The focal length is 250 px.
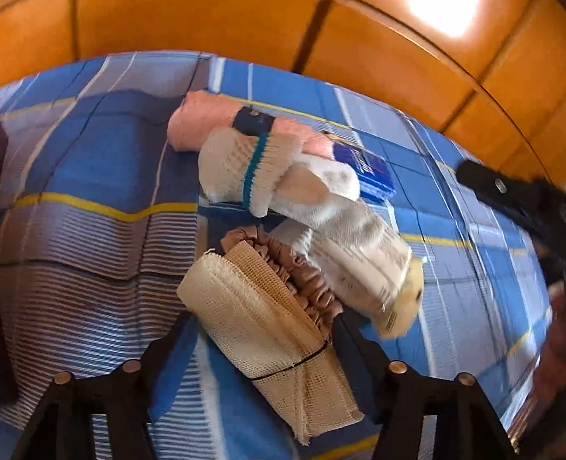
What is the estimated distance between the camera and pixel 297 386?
0.10 metres

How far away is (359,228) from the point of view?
155 millimetres

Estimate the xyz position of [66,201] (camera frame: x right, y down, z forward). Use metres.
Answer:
(-0.149, -0.023, 0.127)

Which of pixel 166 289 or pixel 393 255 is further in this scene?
pixel 393 255

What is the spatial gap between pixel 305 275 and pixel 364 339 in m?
0.06

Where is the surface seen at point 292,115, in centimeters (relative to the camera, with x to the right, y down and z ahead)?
(1.2, -12.9, 26.4)

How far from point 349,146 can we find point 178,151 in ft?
0.49

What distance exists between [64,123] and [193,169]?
0.524 feet

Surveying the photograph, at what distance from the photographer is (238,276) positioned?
11.0 cm

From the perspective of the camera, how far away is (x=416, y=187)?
0.933 ft

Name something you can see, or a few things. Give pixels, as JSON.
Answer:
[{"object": "beige mesh roll", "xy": [266, 324]}]

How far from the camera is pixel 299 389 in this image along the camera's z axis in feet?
0.33

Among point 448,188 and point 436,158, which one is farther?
point 436,158

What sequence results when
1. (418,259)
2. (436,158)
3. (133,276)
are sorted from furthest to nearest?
(436,158) > (418,259) > (133,276)

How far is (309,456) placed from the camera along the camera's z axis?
99mm

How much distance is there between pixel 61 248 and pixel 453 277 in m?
0.35

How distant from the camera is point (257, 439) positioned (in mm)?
97

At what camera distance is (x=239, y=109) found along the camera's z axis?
0.545 ft
